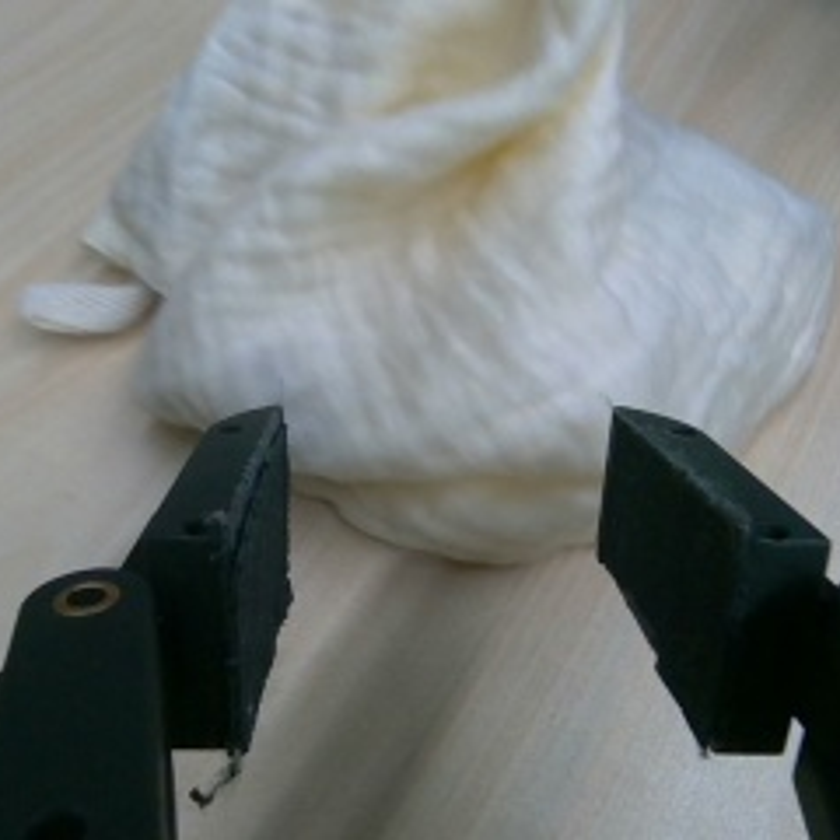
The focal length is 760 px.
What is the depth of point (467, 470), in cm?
12.7
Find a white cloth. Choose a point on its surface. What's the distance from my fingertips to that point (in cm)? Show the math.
Where the fingertips would meet: at (450, 463), depth ~ 11.2 cm
White cloth: at (456, 257), depth ~ 12.9 cm
Ahead = object depth - fingertip depth = 12.9 - 11.2 = 1.7 cm
Right of the fingertips ~ 0.3 cm
Down from the fingertips ~ -3.4 cm
Total distance = sqrt(ahead**2 + right**2 + down**2) = sqrt(1.7**2 + 0.3**2 + (-3.4)**2) = 3.8 cm
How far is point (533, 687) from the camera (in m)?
0.13
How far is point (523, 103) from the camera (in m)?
0.12
